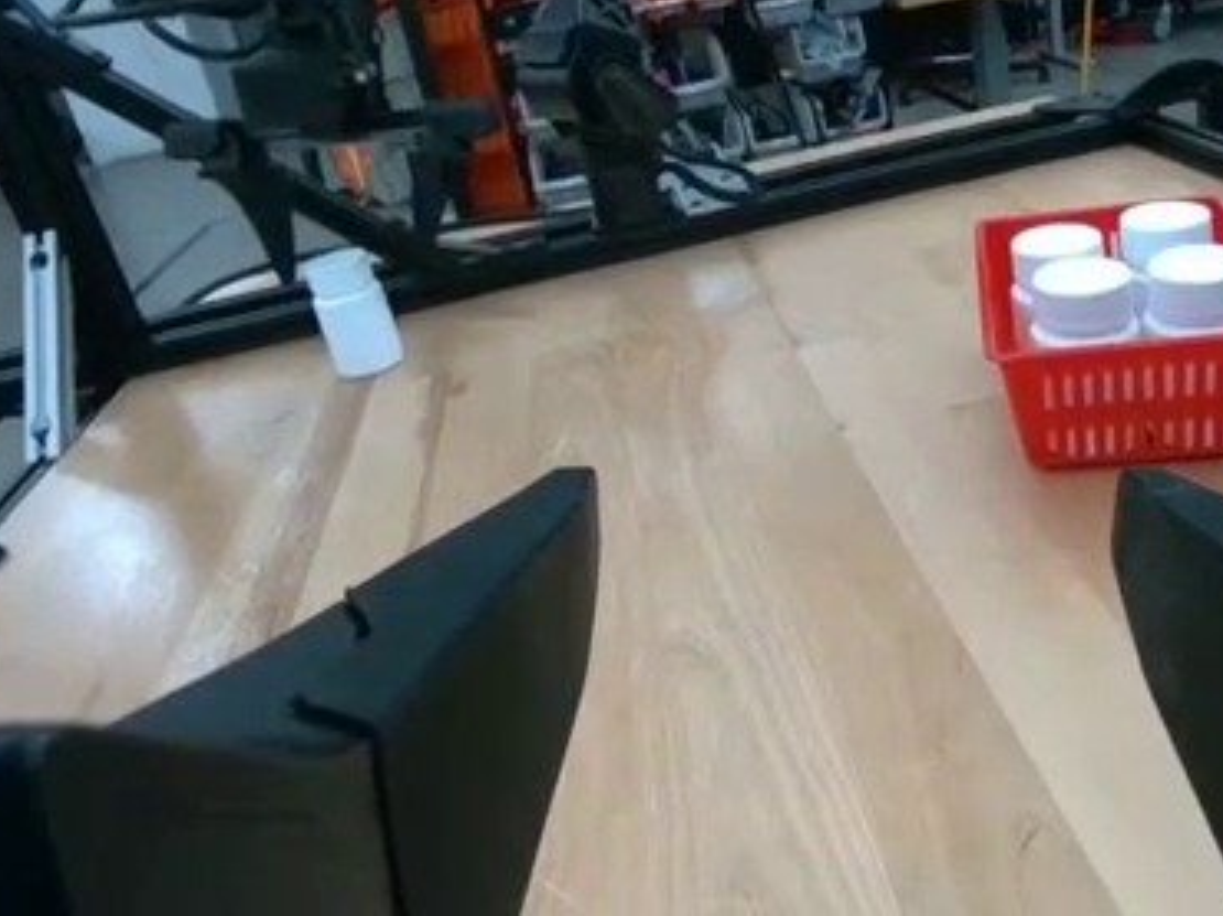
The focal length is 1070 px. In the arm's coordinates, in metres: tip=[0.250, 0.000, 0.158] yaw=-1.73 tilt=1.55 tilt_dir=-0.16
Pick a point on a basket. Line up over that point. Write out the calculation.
Basket: at (1151, 401)
Where the gripper would land: below the image
Error right in the image: about 0.113 m
Error up in the image: about 0.259 m
Image right, in the arm's axes = (cos(yaw), sin(yaw)) = (cos(-1.73), sin(-1.73)) = (-0.159, -0.987)
Image up, in the arm's axes = (-sin(yaw), cos(yaw)) = (0.987, -0.159)
Move = error right * image right + error up * image up = 0.113 * (-0.159, -0.987) + 0.259 * (0.987, -0.159) = (0.238, -0.153) m
Target = tip + move = (0.250, 0.000) + (0.238, -0.153) = (0.488, -0.153) m
Length of the move = sqrt(0.238^2 + (-0.153)^2) = 0.283 m
Lined up to begin with (within 0.02 m)? 0.283 >= 0.02, so no
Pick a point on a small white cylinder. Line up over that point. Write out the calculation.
Small white cylinder: at (1194, 272)
Where the gripper would land: below the image
Error right in the image: about 0.136 m
Error up in the image: about 0.273 m
Image right, in the arm's axes = (cos(yaw), sin(yaw)) = (cos(-1.73), sin(-1.73)) = (-0.159, -0.987)
Image up, in the arm's axes = (-sin(yaw), cos(yaw)) = (0.987, -0.159)
Move = error right * image right + error up * image up = 0.136 * (-0.159, -0.987) + 0.273 * (0.987, -0.159) = (0.248, -0.178) m
Target = tip + move = (0.250, 0.000) + (0.248, -0.178) = (0.498, -0.178) m
Length of the move = sqrt(0.248^2 + (-0.178)^2) = 0.305 m
Lined up to begin with (within 0.02 m)? 0.305 >= 0.02, so no
